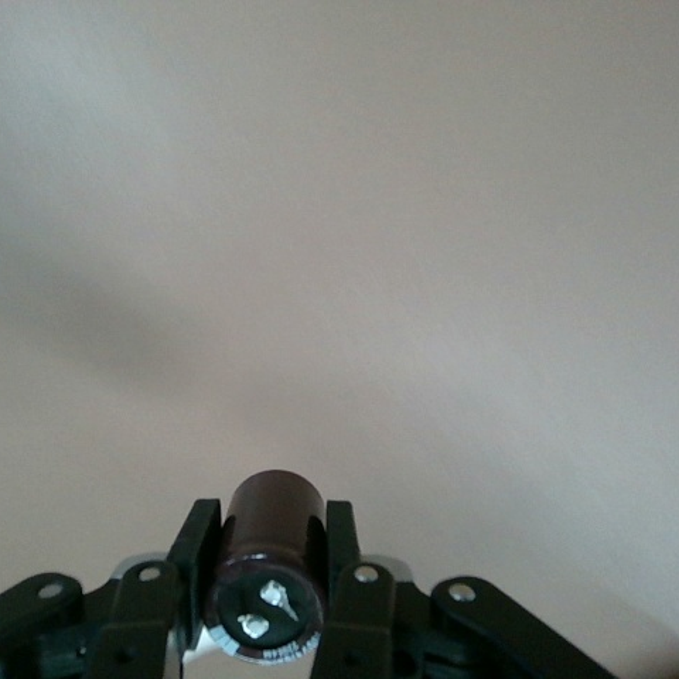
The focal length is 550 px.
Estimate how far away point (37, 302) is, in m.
0.271
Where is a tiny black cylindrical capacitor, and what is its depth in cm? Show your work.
Location: (265, 611)
Opposite edges: (220, 555), (324, 579)
Size in pixels = √((324 - 220)² + (579 - 555)²) = 107 px
True size ≈ 2.5 cm
Distance from the camera = focal length · true size / size in pixels = 550 · 2.5 / 107 = 12.9 cm
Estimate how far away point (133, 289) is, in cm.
27.3
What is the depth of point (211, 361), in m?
0.281
